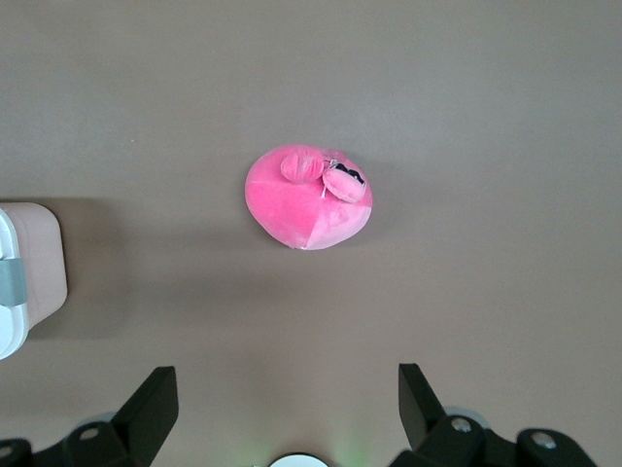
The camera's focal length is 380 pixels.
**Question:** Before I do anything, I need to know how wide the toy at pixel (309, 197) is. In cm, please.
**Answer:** roughly 18.2 cm

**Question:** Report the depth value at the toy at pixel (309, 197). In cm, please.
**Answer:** roughly 48.1 cm

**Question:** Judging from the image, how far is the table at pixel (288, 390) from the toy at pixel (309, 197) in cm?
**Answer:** roughly 39.9 cm

